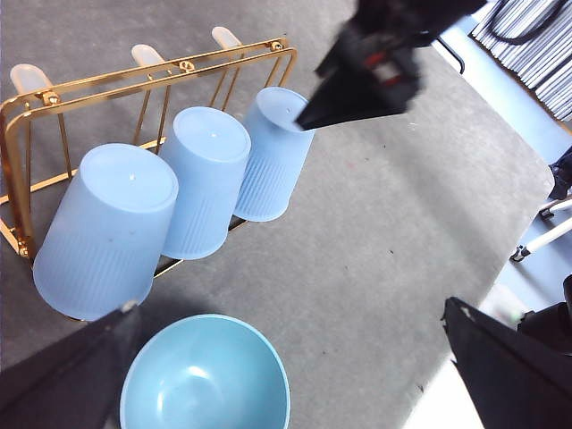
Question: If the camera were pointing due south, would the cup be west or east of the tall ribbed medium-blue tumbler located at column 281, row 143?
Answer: east

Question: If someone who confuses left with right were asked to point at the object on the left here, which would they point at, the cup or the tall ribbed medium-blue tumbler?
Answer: the tall ribbed medium-blue tumbler

